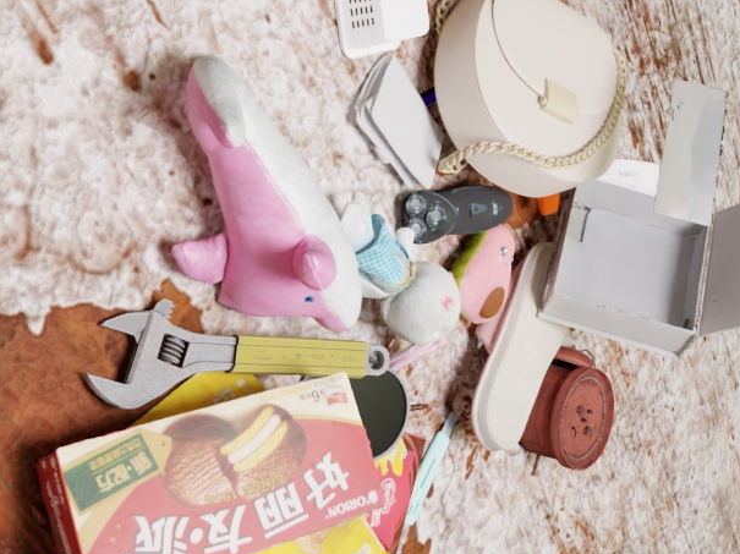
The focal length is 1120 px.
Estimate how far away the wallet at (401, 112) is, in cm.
107.2
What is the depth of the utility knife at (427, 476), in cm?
115.1
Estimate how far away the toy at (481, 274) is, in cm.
117.2
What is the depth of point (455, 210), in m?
1.095
